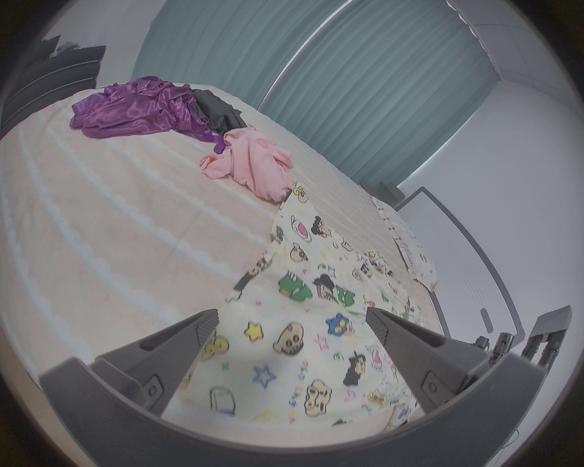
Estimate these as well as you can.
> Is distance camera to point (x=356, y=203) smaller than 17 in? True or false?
False
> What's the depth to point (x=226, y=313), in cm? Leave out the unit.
15.0
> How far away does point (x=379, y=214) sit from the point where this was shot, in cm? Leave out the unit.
100.9
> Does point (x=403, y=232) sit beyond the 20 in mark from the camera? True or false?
True
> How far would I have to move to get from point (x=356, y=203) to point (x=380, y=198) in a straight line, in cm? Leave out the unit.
99.7
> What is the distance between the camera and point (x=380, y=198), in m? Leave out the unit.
1.568
